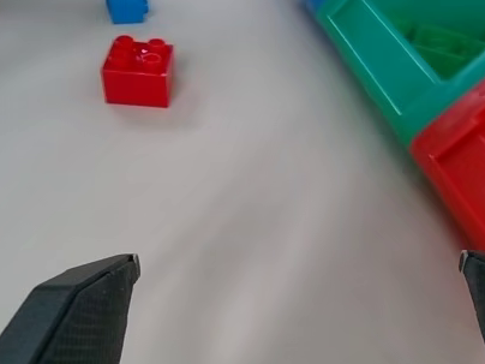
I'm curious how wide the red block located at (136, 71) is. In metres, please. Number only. 0.034
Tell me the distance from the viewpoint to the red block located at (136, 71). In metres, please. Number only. 0.236
